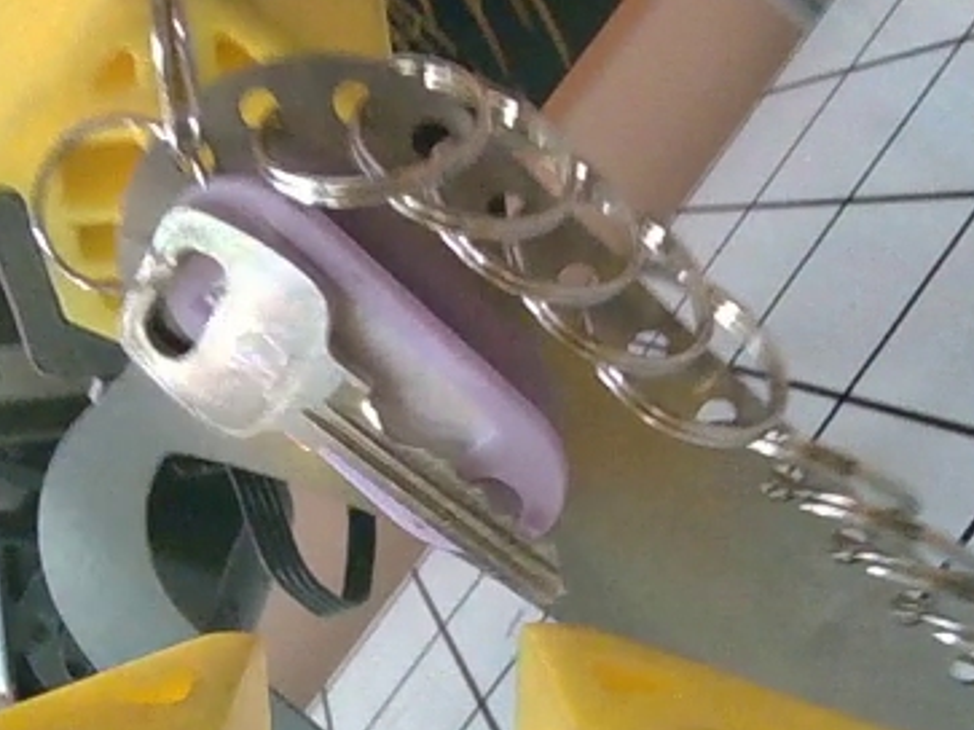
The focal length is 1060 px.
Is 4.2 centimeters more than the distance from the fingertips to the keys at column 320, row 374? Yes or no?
yes
